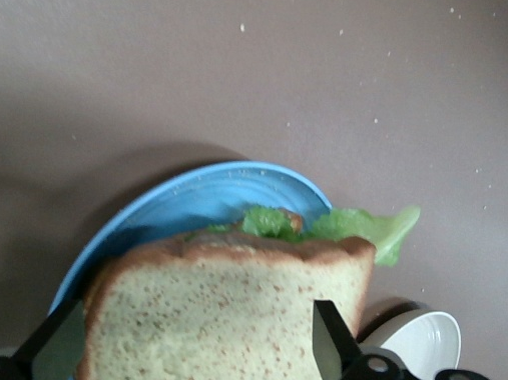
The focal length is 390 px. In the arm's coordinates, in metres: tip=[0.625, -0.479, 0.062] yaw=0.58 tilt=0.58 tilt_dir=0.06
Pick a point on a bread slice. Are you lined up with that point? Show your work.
Bread slice: at (205, 314)
Where the gripper would land: (175, 275)
Error right in the picture ≈ 0.010 m
Error up in the picture ≈ -0.022 m
Picture right, in the arm's axes = (cos(yaw), sin(yaw)) = (cos(0.58), sin(0.58)) = (0.836, 0.548)
Picture up, in the arm's axes = (-sin(yaw), cos(yaw)) = (-0.548, 0.836)
Move = error right * picture right + error up * picture up = 0.010 * (0.836, 0.548) + (-0.022) * (-0.548, 0.836) = (0.020, -0.013) m
Target = tip + move = (0.625, -0.479) + (0.020, -0.013) = (0.645, -0.492) m
Distance to move = sqrt(0.020^2 + (-0.013)^2) = 0.024 m
Lined up (within 0.02 m)? 0.024 >= 0.02, so no
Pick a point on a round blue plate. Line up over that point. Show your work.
Round blue plate: at (212, 194)
Where the gripper would land: (175, 275)
Error right in the picture ≈ 0.039 m
Error up in the picture ≈ 0.019 m
Picture right, in the arm's axes = (cos(yaw), sin(yaw)) = (cos(0.58), sin(0.58)) = (0.836, 0.548)
Picture up, in the arm's axes = (-sin(yaw), cos(yaw)) = (-0.548, 0.836)
Move = error right * picture right + error up * picture up = 0.039 * (0.836, 0.548) + 0.019 * (-0.548, 0.836) = (0.022, 0.037) m
Target = tip + move = (0.625, -0.479) + (0.022, 0.037) = (0.647, -0.442) m
Distance to move = sqrt(0.022^2 + 0.037^2) = 0.043 m
Lined up already (within 0.02 m)? 0.043 >= 0.02, so no
